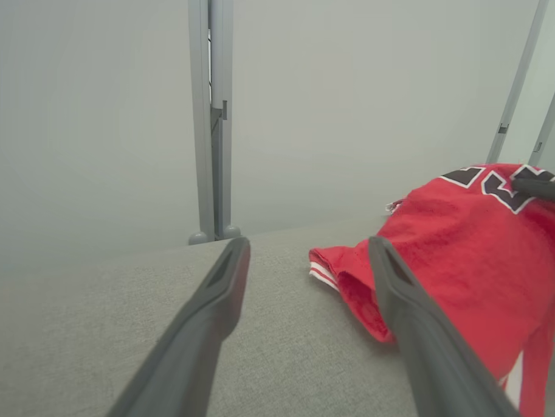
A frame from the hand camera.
Q1. Report the depth value at point <262, 310>. (Unit: inches)
A1. 9.6 inches

Q2. Give me the depth of point <31, 213>. (Unit: inches)
A2. 19.9 inches

Q3. Work out how far point <505, 99> is from the camera's viewpoint. (Unit: inches)
A3. 36.6 inches

Q4. Point <255, 99> to point <168, 110>, how far, in inches?
A4. 6.5 inches

Q5. How far into the scene is point <168, 110>, counting from the camera, in inches?
A5. 21.5 inches

Q6. Which of point <481, 137> and point <29, 173> is the camera farther from?
A6. point <481, 137>

Q7. What is the distance between the camera and point <255, 99>, in inches?
A7. 24.0 inches

